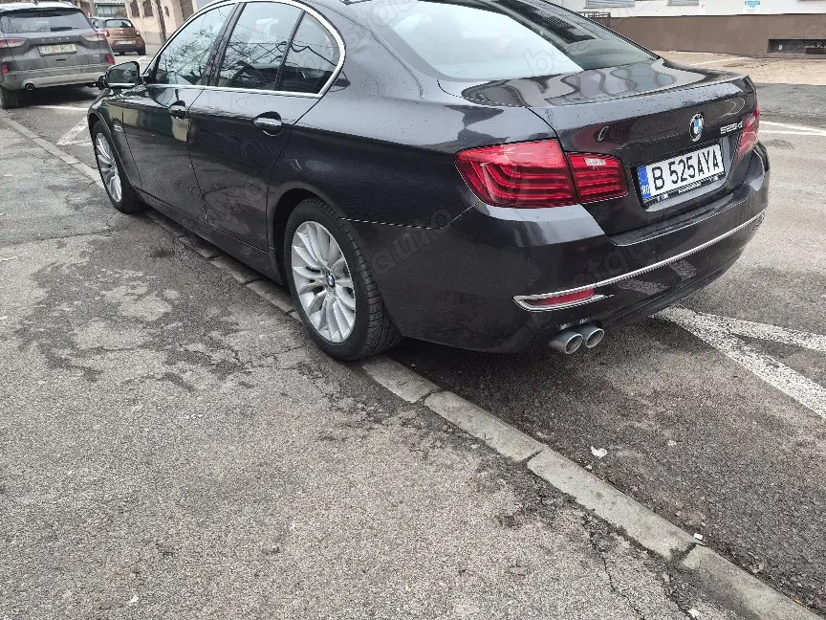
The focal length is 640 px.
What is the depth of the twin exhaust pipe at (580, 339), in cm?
207.6
